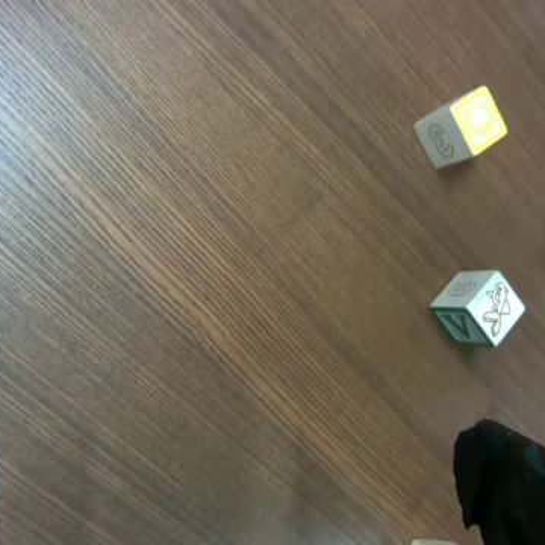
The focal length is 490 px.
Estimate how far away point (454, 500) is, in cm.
28.3
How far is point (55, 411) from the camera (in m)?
0.217
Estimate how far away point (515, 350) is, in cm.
30.3
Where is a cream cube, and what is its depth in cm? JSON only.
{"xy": [479, 308], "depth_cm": 25.8}
